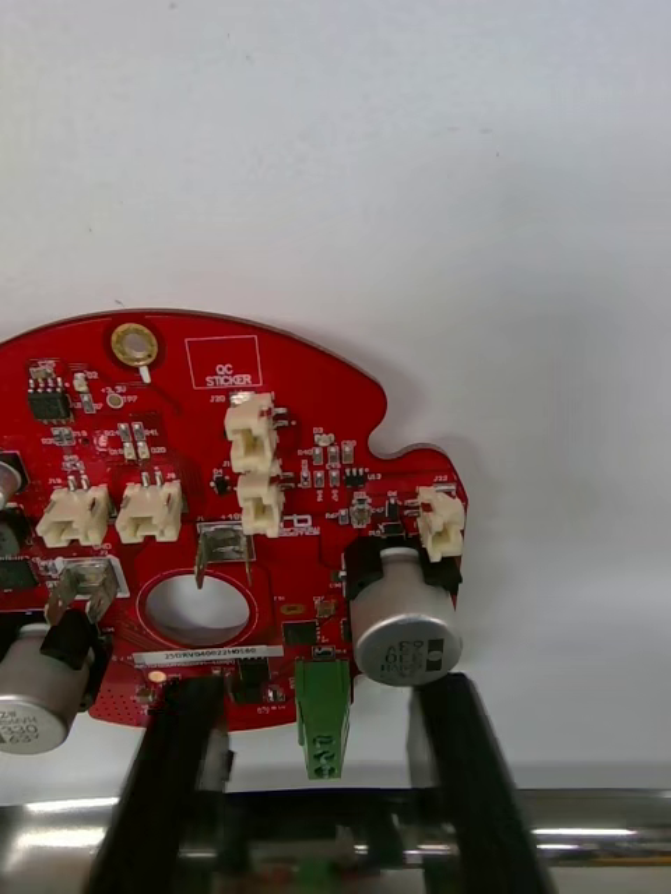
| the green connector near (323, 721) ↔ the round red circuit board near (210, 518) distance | 4 centimetres |
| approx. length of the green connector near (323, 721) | 2 centimetres |
